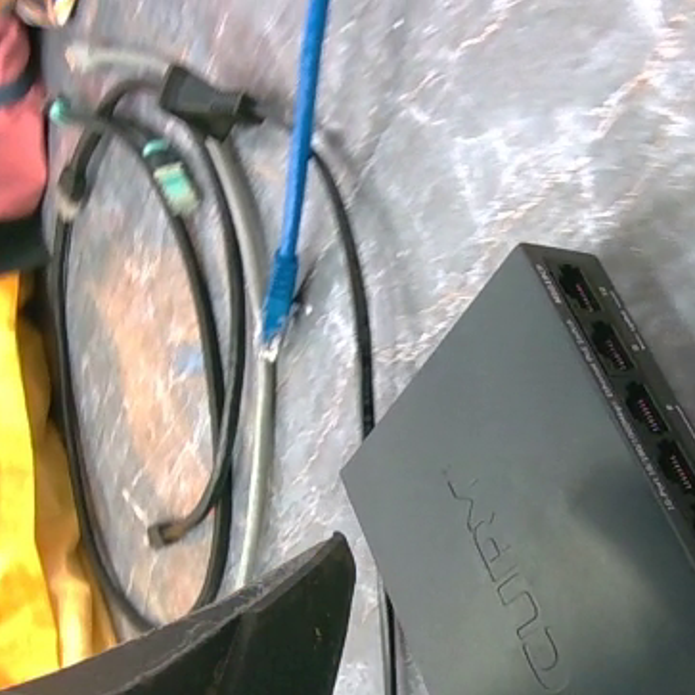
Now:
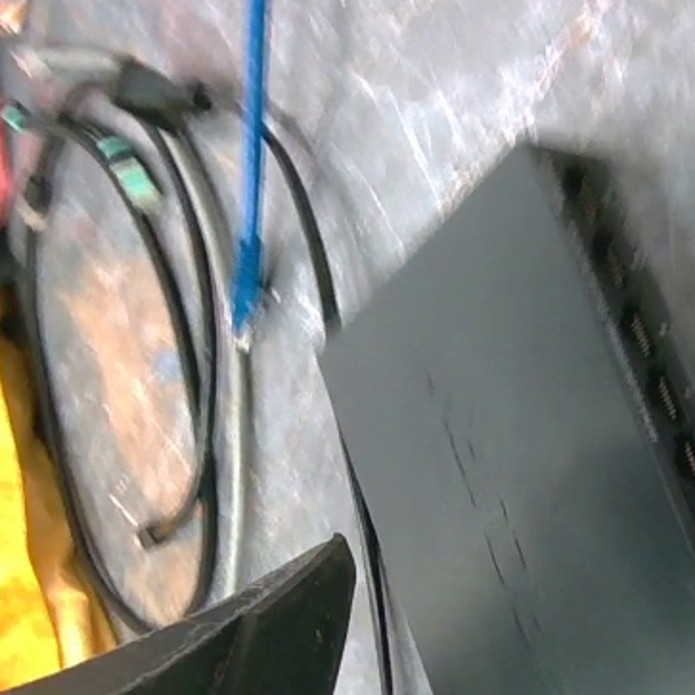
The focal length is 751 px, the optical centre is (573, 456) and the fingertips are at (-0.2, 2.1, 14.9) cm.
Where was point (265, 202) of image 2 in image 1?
[304, 220]
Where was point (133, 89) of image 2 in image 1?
[180, 94]
